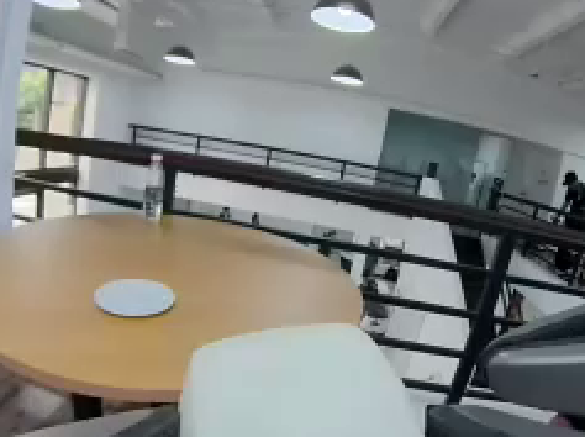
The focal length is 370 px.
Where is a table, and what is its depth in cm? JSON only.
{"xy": [228, 304], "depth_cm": 74.7}
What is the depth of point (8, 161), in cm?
133.3
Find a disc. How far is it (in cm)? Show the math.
Position in the image: (134, 299)
Endpoints: (95, 298), (174, 298)
Size in pixels = 174 - 95 = 79 px
True size: about 15.2 cm
Depth = focal length * true size / size in pixels = 370 * 15.2 / 79 = 71.2 cm
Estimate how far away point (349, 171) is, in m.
7.033
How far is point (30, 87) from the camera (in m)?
4.906
